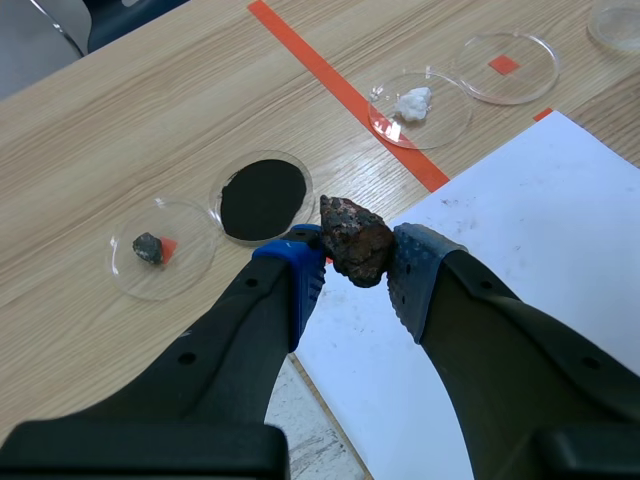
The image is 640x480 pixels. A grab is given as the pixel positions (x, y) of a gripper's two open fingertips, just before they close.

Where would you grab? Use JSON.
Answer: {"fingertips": [[385, 103], [439, 110]]}

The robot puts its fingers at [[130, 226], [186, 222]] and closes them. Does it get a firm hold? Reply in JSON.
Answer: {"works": false, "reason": "misses"}

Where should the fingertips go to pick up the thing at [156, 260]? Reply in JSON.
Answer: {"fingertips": [[136, 271], [172, 234]]}

